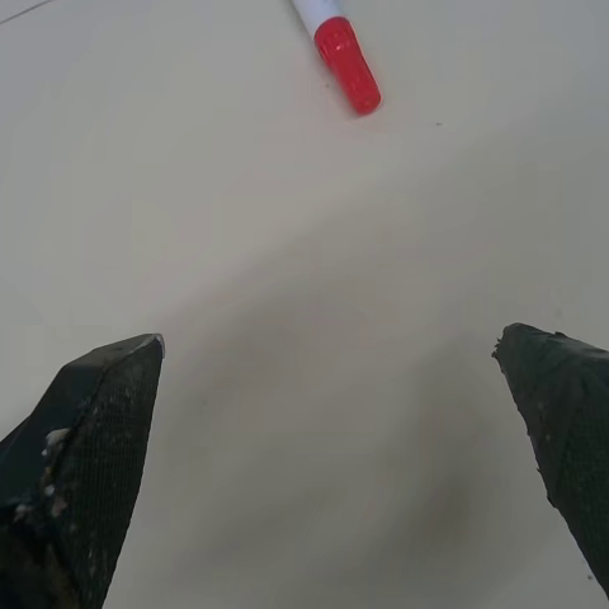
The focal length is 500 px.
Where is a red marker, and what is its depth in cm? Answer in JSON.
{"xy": [329, 28], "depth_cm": 16.2}
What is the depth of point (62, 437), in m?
0.06
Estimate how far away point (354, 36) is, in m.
0.16
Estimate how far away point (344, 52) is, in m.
0.16
